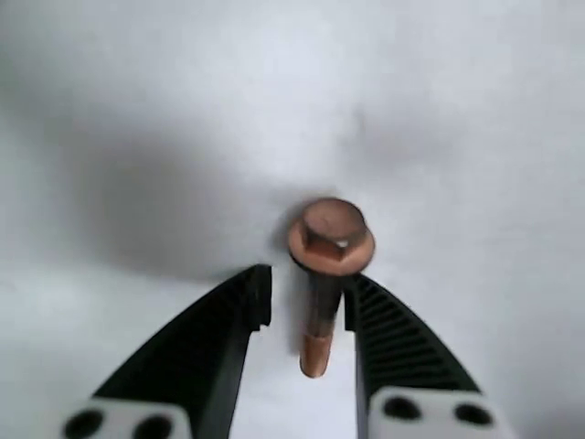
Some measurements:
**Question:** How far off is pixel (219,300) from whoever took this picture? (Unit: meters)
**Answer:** The camera is 0.112 m from pixel (219,300).

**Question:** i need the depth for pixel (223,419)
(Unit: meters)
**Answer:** 0.095 m or so.

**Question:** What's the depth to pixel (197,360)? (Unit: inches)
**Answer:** Its depth is about 3.6 in.

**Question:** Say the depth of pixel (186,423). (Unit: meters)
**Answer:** Its depth is about 0.073 m.

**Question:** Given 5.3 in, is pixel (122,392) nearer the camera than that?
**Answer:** Yes

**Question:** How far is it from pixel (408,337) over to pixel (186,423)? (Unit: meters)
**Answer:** Around 0.050 m.

